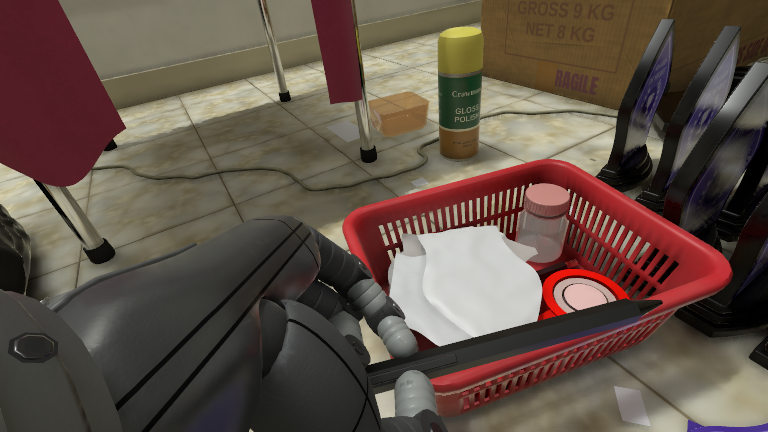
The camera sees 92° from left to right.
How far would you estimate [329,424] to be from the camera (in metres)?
0.073

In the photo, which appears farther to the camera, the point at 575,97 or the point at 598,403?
the point at 575,97

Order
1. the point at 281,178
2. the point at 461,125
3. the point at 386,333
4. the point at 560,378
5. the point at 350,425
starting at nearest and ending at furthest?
the point at 350,425, the point at 386,333, the point at 560,378, the point at 461,125, the point at 281,178

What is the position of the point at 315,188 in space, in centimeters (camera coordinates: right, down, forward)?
(-10.2, -4.1, 55.2)

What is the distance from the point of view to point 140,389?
0.048 m

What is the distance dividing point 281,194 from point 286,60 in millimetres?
811

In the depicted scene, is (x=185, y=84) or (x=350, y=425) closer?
(x=350, y=425)

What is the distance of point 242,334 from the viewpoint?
0.064m

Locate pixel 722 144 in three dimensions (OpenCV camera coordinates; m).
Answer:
(0.246, -0.052, 0.269)

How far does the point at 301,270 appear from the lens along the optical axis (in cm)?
9.7

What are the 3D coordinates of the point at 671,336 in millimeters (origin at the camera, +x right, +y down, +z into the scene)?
(237, 99, 306)

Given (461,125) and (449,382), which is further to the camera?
(461,125)

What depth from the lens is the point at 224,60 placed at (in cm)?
110.9

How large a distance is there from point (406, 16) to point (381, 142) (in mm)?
899

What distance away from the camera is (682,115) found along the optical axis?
14.14 inches

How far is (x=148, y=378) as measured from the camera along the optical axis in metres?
0.050

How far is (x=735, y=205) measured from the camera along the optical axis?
0.374 meters

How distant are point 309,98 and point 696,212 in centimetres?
81.8

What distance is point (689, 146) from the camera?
405mm

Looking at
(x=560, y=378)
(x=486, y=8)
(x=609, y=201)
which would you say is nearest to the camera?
(x=560, y=378)

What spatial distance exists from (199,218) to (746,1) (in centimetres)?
99.5

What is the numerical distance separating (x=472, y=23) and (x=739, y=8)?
983 mm

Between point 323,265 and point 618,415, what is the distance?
0.853ft
